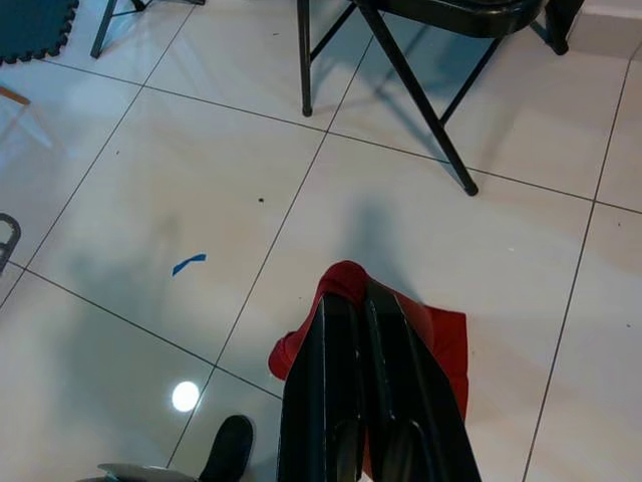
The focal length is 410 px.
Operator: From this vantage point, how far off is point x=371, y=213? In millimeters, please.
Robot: 830 mm
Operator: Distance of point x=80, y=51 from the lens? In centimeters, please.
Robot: 115.8 cm
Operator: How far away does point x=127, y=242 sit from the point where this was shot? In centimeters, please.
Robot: 93.2 cm
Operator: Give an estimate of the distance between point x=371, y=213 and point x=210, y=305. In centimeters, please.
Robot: 38.5 cm
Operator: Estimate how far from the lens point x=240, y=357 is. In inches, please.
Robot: 31.0 in
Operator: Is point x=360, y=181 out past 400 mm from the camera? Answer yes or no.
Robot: yes
